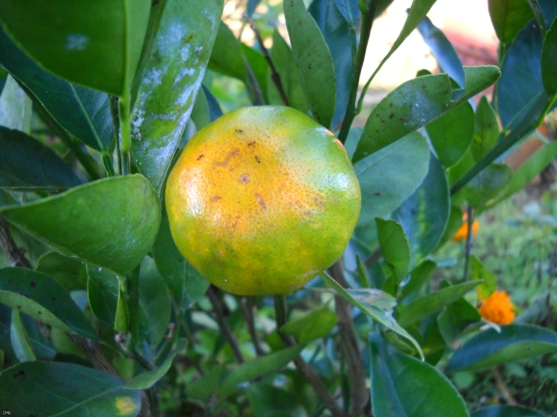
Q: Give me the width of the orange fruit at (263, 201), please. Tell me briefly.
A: Maybe 62 mm.
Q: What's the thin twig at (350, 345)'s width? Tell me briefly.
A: About 7 mm.
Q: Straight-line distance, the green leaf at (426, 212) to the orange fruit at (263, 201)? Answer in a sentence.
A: It's about 116 mm.
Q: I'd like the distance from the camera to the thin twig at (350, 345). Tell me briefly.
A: Around 303 mm.
